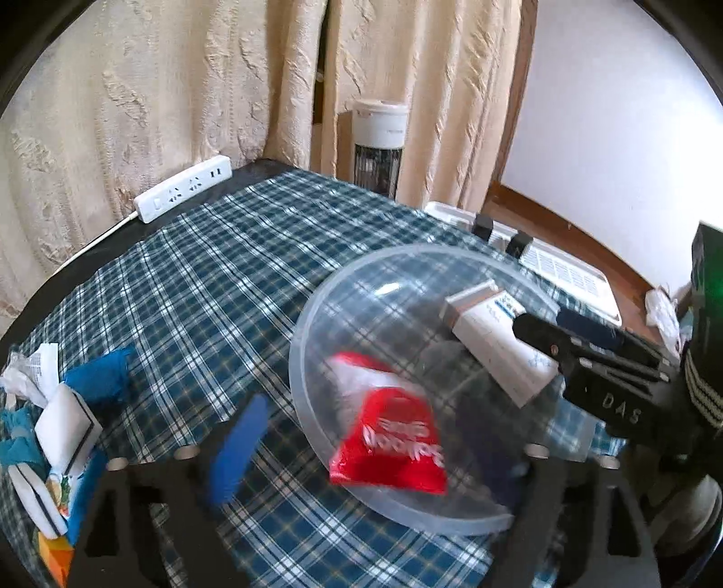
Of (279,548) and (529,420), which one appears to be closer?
(279,548)

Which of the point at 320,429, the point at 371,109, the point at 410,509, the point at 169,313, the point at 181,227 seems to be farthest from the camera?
the point at 371,109

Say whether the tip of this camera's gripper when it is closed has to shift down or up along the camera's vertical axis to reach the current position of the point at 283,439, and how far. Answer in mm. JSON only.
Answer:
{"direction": "down", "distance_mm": 41}

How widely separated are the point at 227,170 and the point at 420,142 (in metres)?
0.594

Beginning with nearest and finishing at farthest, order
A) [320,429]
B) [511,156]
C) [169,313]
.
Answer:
[320,429], [169,313], [511,156]

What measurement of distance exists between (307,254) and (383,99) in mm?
514

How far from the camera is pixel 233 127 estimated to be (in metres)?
0.370

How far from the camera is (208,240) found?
0.284 m

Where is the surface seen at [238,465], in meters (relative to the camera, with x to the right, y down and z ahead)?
(-0.041, 0.048, 0.076)

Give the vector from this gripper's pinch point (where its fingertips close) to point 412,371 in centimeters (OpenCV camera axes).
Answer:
(3.6, 0.3, 6.4)

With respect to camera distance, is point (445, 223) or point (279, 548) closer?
point (279, 548)

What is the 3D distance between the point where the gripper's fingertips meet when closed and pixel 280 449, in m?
0.072

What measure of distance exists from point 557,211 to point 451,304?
99.03 inches

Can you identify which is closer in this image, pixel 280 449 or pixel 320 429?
pixel 320 429

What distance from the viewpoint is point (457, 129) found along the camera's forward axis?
0.766 metres

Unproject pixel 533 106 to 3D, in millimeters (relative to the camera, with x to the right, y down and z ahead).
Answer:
(1365, -1690, 1419)

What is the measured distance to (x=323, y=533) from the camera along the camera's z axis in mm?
122

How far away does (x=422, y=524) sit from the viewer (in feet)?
0.333

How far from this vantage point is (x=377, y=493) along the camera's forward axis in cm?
11.1

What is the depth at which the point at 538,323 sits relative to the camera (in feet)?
0.459

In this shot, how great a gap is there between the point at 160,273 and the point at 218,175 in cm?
25.0

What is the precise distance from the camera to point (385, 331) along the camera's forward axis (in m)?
0.217

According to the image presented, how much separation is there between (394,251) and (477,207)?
3.964 feet

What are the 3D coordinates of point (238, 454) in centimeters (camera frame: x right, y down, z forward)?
(-4.1, 4.5, 7.7)

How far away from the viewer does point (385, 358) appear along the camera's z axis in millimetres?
202

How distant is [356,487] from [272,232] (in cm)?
27.5

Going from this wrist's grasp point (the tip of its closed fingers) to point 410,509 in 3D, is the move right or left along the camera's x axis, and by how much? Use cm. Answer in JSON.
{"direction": "right", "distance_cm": 2.2}
